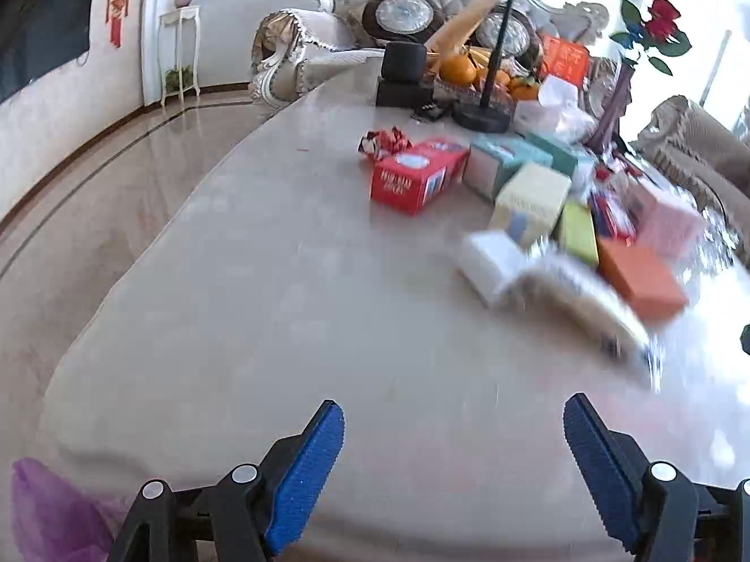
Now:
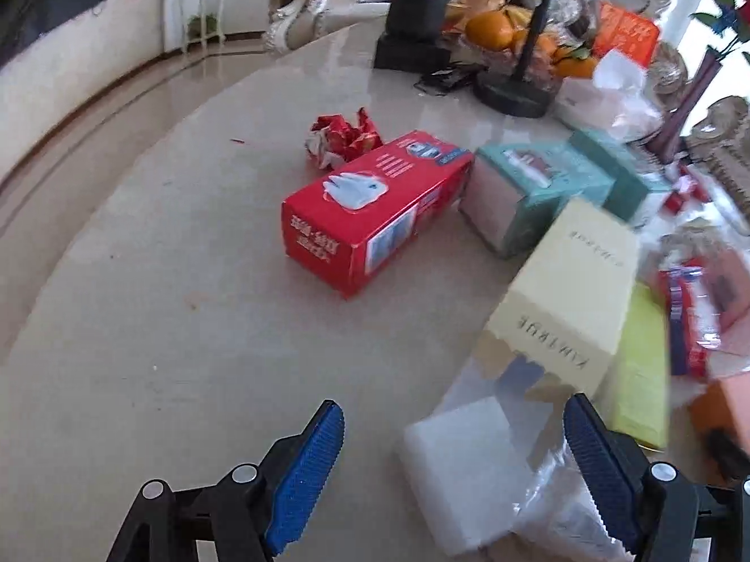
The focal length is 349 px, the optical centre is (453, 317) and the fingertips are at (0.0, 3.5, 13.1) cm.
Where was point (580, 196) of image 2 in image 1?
[533, 162]
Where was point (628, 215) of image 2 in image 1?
[566, 173]
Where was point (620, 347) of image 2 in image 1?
[562, 212]
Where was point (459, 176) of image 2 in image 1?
[461, 161]
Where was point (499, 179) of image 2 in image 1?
[486, 156]
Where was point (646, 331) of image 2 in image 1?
[581, 216]
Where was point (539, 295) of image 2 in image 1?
[515, 191]
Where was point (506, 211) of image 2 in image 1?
[491, 173]
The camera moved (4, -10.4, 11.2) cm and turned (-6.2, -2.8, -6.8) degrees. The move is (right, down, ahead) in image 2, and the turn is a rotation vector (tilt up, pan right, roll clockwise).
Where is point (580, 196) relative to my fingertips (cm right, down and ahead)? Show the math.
Same point in image 1: (533, 162)
Lens distortion: too large to triangulate
Depth by eye: about 16.8 cm
Right of the camera: about 6.7 cm
Down from the camera: about -6.4 cm
Offset = (right, down, depth) - fingertips = (6.7, -6.4, 16.8) - (0.0, 3.5, 13.1) = (6.7, -9.9, 3.7) cm
If I closed now, would that point be between the fingertips? no
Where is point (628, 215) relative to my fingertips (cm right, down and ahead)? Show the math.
Same point in image 1: (566, 173)
Lens distortion: too large to triangulate
Depth by eye: about 22.8 cm
Right of the camera: about 13.0 cm
Down from the camera: about -7.5 cm
Offset = (right, down, depth) - fingertips = (13.0, -7.5, 22.8) - (0.0, 3.5, 13.1) = (13.0, -11.0, 9.7) cm
If I closed now, would that point be between the fingertips? no
